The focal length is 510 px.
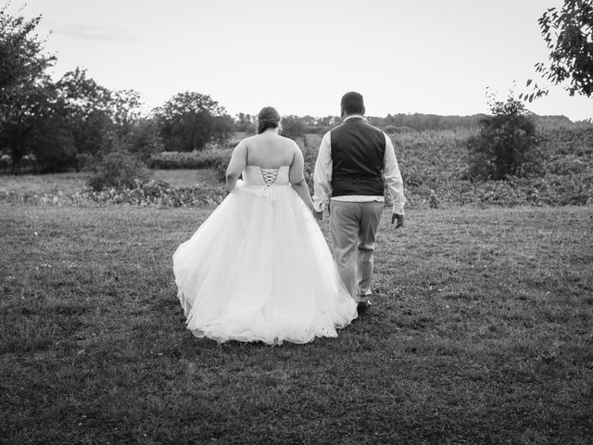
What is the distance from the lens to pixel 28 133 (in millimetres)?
50188

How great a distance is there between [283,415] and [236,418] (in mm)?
396

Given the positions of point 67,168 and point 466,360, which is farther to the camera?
point 67,168

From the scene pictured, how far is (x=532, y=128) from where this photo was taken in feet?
77.5

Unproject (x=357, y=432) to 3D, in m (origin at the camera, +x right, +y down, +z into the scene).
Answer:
(0.49, 1.70, 4.12)

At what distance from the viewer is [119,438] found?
13.2 feet

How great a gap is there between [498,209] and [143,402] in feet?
49.1

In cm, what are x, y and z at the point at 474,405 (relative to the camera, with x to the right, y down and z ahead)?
(158, 162, 450)

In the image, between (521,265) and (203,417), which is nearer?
(203,417)

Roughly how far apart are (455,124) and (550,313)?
3807 cm

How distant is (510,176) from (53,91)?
42.0 m

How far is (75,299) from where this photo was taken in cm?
731

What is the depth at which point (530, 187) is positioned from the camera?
2128cm

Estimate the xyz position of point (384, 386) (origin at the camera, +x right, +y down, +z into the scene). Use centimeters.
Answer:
(85, 158, 492)

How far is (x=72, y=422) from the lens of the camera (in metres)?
4.23

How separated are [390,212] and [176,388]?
42.4 ft

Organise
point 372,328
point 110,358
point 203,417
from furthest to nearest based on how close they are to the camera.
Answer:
point 372,328, point 110,358, point 203,417

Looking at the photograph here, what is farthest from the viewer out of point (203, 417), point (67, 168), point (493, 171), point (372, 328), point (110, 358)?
point (67, 168)

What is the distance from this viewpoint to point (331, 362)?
5418 millimetres

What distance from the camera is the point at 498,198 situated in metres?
19.7

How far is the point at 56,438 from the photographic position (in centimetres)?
402

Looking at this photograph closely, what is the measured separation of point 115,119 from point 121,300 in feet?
135

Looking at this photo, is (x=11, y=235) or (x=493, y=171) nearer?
(x=11, y=235)
